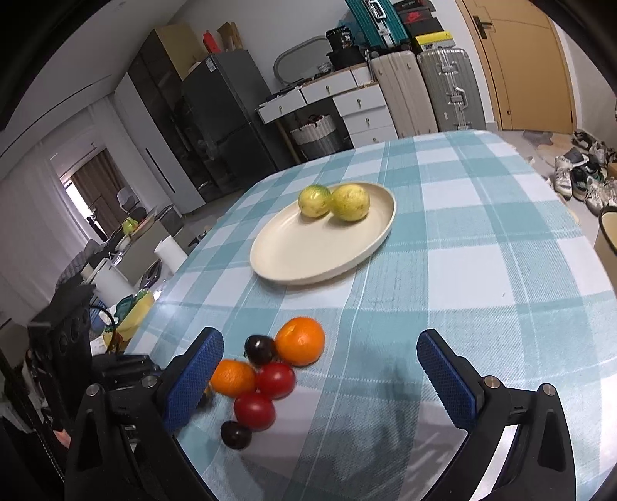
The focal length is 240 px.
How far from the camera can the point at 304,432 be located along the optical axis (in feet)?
0.470

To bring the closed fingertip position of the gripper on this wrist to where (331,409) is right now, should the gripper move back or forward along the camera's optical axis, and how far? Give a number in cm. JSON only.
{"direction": "forward", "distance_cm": 2.1}

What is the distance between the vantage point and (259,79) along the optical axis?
1.676 metres

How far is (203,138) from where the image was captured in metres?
2.029

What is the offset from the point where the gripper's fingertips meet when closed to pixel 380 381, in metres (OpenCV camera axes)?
(0.042, 0.045, 0.023)

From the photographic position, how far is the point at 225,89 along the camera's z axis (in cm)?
144.5

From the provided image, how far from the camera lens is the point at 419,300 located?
18.7 centimetres

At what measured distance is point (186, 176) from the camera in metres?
2.512

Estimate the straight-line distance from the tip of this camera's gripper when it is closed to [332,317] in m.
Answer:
0.085

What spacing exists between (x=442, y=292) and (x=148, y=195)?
369.7 centimetres

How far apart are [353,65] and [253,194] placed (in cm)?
136.2

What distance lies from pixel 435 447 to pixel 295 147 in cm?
217.8

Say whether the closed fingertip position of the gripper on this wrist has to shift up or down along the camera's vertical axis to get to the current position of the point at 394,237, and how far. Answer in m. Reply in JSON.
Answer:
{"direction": "up", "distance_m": 0.070}

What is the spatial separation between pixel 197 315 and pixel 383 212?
295 mm

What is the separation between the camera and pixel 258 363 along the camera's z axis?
0.167 m

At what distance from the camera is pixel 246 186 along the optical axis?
2248 millimetres

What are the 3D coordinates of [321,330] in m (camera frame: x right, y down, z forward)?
(0.001, 0.050, 0.185)

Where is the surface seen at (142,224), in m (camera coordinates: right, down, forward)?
(-1.025, -0.250, 1.071)

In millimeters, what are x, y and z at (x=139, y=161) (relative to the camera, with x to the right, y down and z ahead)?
(-2578, -1514, 2405)

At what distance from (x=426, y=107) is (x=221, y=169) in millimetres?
2114

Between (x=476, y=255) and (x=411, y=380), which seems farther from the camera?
(x=476, y=255)

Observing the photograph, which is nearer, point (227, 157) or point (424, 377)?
point (424, 377)

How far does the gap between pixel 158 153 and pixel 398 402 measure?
3466 mm

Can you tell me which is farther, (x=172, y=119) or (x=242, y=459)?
(x=172, y=119)

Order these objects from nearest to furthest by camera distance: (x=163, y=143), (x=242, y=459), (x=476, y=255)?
(x=242, y=459), (x=476, y=255), (x=163, y=143)

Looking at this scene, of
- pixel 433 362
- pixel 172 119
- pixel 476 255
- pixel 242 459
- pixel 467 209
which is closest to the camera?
pixel 433 362

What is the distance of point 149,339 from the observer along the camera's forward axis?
0.323 m
